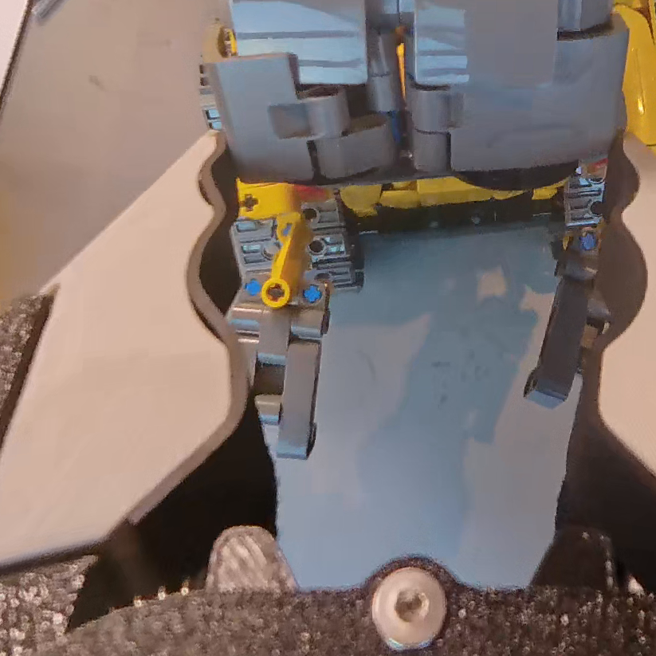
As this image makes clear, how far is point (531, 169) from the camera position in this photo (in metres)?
0.13

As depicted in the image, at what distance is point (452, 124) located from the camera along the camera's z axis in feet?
0.36

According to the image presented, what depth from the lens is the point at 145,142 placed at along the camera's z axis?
0.29 m

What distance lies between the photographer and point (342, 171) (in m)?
0.12

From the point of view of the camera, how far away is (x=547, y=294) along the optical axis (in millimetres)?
257

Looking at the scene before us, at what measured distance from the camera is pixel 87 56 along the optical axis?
0.948 ft

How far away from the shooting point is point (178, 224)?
0.349 ft

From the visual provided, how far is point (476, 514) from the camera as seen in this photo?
0.874 feet
